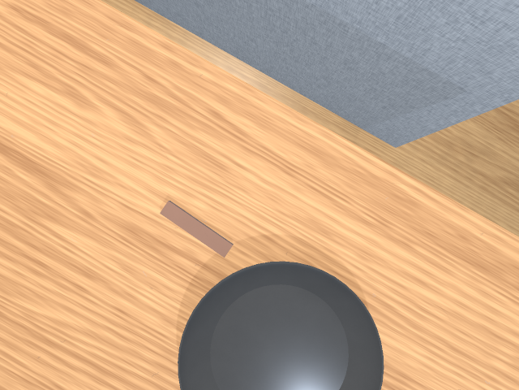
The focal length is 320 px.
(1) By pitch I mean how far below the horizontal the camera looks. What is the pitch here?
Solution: 89 degrees
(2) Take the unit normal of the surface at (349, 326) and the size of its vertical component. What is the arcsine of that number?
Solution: 58 degrees
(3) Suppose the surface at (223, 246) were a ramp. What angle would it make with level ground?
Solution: 0 degrees
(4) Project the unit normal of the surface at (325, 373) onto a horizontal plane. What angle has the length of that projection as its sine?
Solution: 0 degrees
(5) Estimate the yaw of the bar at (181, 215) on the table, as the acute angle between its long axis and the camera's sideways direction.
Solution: 34 degrees
